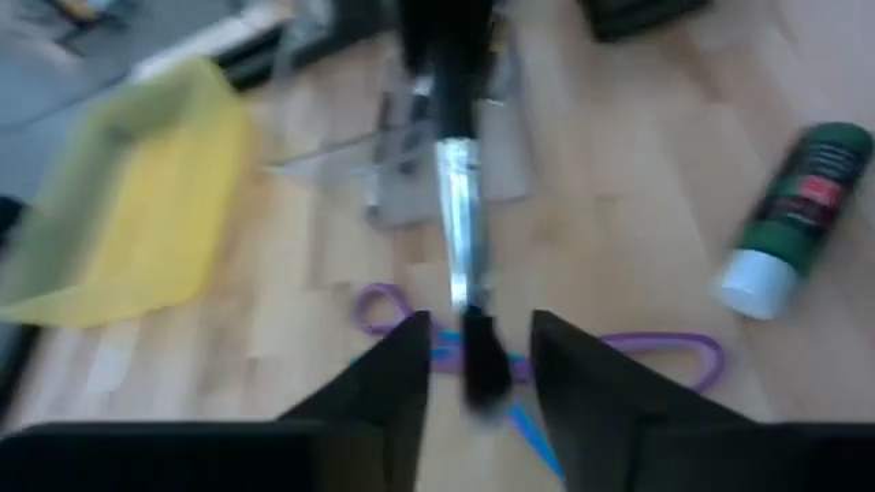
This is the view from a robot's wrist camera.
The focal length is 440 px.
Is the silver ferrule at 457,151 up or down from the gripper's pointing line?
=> Up.
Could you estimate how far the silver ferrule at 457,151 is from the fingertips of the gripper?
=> ~4.4 cm.
